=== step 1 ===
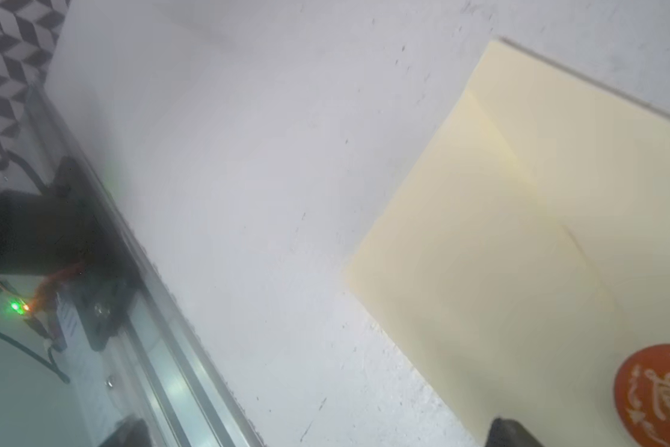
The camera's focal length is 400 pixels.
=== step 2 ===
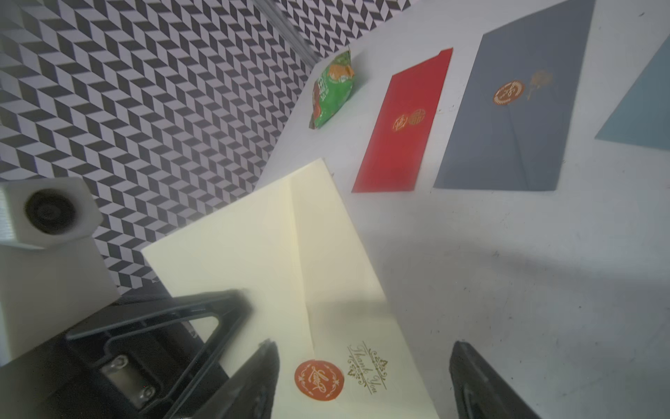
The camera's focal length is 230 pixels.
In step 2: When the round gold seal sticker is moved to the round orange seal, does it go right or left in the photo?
left
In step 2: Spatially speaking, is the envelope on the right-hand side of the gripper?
no
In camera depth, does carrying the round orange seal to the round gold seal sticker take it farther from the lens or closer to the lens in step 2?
farther
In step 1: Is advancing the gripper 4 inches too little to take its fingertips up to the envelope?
no
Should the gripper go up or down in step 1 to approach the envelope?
up
